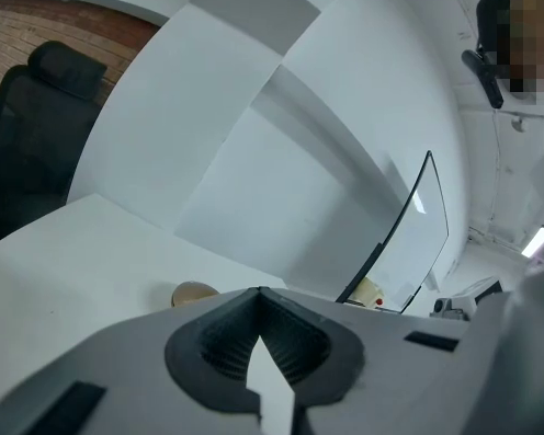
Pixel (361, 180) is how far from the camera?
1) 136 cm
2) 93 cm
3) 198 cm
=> 2) 93 cm
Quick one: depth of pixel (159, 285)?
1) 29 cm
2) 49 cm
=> 1) 29 cm
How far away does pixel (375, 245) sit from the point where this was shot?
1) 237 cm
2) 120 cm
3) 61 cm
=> 2) 120 cm
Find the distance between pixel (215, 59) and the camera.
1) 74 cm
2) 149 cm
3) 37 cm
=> 3) 37 cm
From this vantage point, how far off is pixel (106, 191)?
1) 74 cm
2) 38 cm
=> 2) 38 cm
